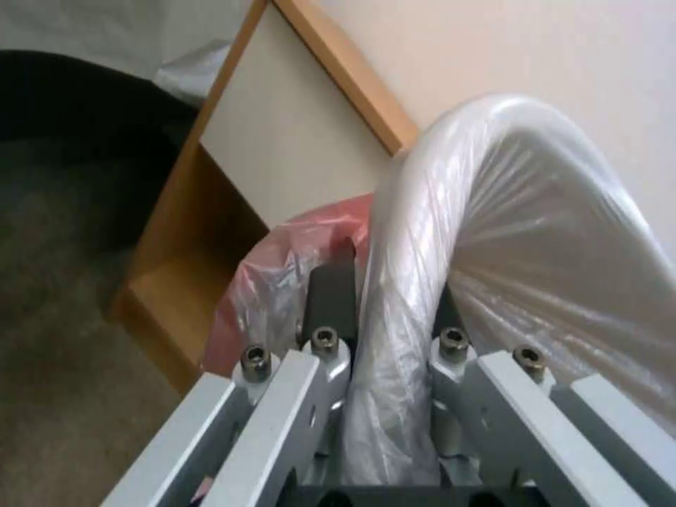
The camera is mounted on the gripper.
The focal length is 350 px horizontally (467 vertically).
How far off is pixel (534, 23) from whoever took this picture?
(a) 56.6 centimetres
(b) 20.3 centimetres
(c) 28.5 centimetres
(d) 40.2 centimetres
(a) 56.6 centimetres
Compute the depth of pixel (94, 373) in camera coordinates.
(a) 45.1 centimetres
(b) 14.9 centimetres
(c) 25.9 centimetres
(a) 45.1 centimetres
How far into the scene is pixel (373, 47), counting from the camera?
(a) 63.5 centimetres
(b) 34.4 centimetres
(a) 63.5 centimetres
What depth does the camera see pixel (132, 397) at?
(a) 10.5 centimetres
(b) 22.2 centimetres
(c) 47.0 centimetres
(c) 47.0 centimetres
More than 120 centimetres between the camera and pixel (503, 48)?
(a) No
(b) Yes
(a) No
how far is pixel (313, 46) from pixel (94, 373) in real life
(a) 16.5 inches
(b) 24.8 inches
(a) 16.5 inches
